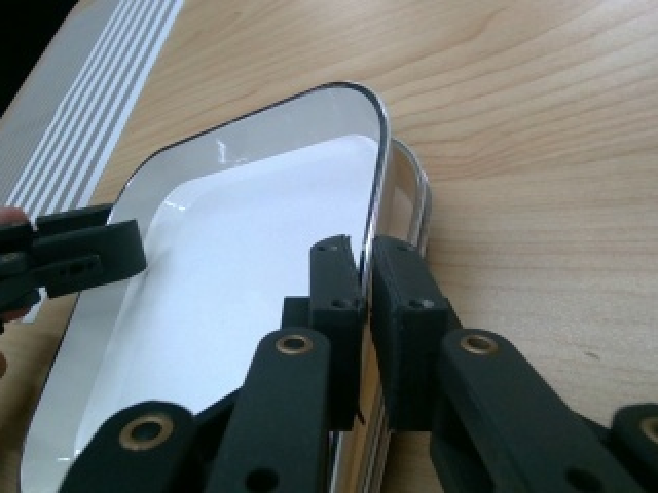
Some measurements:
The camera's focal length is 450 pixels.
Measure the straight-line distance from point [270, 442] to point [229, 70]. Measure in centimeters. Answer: The actual distance between point [270, 442] and point [229, 70] is close to 28.1 centimeters.
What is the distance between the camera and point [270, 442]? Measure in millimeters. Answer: In this image, the depth of point [270, 442] is roughly 51 millimeters.
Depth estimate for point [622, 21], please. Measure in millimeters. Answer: In this image, the depth of point [622, 21] is roughly 154 millimeters.
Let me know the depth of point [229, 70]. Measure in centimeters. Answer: In this image, the depth of point [229, 70] is roughly 29.0 centimeters.
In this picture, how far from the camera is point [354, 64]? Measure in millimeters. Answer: From where the picture was taken, point [354, 64] is about 223 millimeters away.
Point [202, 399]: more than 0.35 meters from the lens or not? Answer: no
